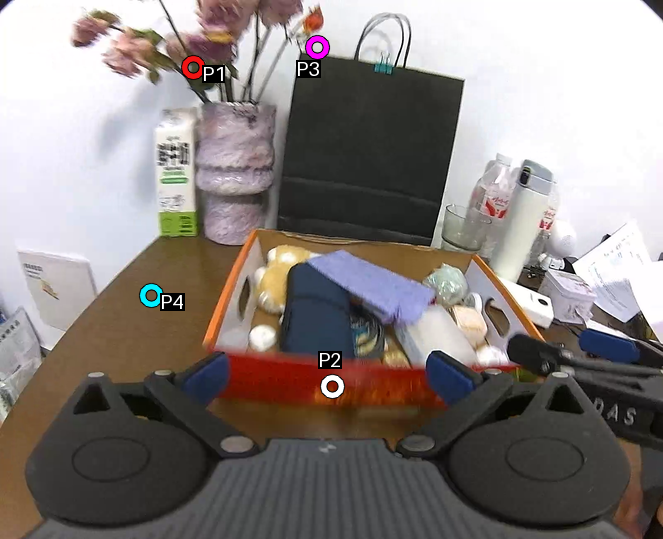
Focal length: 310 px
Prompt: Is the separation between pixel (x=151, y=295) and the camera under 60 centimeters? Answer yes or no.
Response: yes

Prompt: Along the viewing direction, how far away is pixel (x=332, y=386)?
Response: roughly 23.9 centimeters

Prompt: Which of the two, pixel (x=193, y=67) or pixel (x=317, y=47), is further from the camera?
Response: pixel (x=317, y=47)

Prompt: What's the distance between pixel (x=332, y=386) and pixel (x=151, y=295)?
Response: roughly 28.1 centimeters

